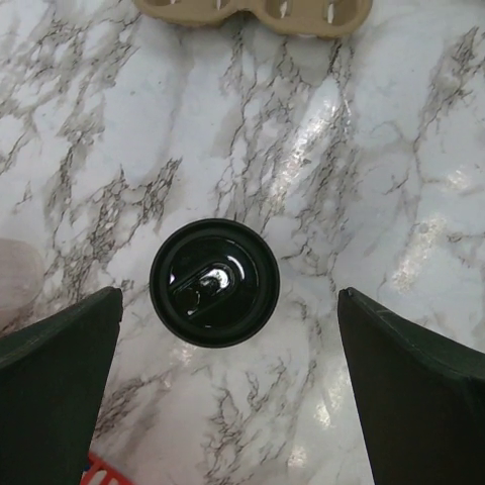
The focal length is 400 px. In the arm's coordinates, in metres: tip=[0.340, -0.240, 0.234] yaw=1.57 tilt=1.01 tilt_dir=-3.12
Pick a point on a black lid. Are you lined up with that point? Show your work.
Black lid: pixel (214, 272)
Going straight down, the gripper lands at: (242, 299)
Offset right in the picture ≈ -0.019 m
Offset up in the picture ≈ 0.017 m
Picture right, in the arm's axes = (cos(yaw), sin(yaw)) = (cos(1.57), sin(1.57)) = (0.001, 1.000)
Picture up, in the arm's axes = (-sin(yaw), cos(yaw)) = (-1.000, 0.001)
Move = offset right * picture right + offset up * picture up = -0.019 * (0.001, 1.000) + 0.017 * (-1.000, 0.001) = (-0.017, -0.019) m
New position = tip + move = (0.340, -0.240) + (-0.017, -0.019) = (0.323, -0.259) m
Distance to move = sqrt((-0.017)^2 + (-0.019)^2) = 0.025 m
Lined up (within 0.02 m)? 0.025 >= 0.02, so no
